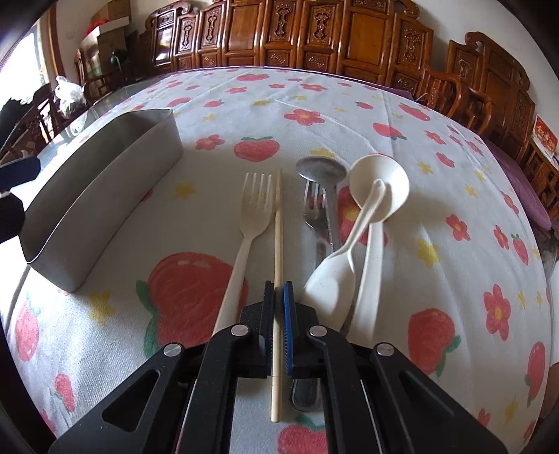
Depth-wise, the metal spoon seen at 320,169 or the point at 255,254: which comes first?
point at 255,254

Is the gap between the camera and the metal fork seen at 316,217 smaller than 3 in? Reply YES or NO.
NO

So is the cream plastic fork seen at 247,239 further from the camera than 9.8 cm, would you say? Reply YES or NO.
YES

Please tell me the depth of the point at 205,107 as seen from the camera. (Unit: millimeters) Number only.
303

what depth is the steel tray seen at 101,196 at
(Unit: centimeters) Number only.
12.8

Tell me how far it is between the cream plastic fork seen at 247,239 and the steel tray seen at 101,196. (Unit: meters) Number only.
0.128

